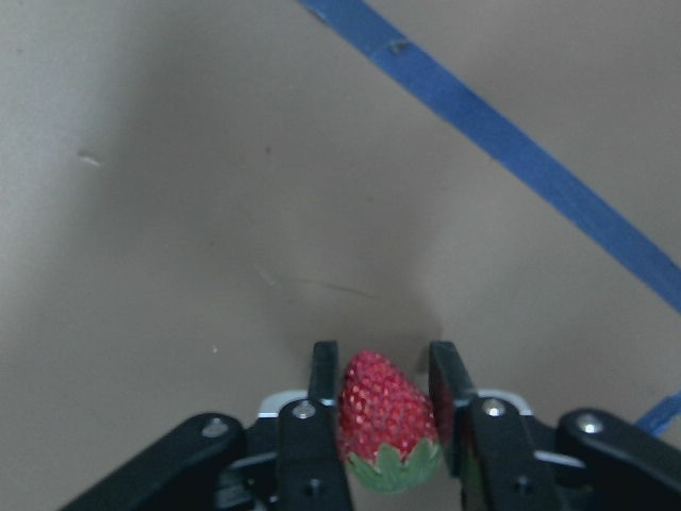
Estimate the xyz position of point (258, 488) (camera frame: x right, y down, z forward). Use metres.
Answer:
(-0.015, 0.038, 0.080)

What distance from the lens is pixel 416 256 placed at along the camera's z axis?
0.474 ft

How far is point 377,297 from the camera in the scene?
149 millimetres

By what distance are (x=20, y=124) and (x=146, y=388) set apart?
0.088m

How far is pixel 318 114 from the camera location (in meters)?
0.132

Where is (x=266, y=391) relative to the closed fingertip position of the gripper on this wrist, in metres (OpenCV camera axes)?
(-0.038, 0.006, 0.003)

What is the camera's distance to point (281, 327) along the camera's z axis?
0.154 metres

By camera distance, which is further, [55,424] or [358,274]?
[55,424]

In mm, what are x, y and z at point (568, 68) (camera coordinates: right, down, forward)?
(56, -47, 126)

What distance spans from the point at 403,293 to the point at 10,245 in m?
0.119

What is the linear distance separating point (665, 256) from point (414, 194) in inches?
2.91

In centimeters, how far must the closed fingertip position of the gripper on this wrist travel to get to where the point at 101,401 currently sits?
9.5

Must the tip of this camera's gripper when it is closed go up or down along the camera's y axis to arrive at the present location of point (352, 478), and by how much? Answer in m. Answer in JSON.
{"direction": "down", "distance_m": 0.037}

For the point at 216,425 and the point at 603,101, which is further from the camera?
the point at 603,101

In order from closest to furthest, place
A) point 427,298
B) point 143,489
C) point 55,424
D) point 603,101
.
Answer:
point 143,489 < point 603,101 < point 427,298 < point 55,424

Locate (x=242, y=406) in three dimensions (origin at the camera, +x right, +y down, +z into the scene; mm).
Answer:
(-35, 50, 164)

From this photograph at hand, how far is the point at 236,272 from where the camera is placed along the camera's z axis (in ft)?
0.487

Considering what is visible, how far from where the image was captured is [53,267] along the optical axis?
0.151 meters

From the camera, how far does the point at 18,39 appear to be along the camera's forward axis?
129 millimetres

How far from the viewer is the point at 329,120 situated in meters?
0.133

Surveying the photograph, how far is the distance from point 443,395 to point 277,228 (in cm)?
6.5

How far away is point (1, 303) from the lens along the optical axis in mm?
155

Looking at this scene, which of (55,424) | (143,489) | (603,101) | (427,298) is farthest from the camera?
(55,424)

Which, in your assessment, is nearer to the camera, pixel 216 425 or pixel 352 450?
pixel 216 425

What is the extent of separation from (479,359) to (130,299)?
109 mm

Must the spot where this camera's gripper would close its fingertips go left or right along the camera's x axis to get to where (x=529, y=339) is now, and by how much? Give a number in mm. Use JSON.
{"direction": "right", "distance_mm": 44}

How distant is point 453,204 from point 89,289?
0.368 ft
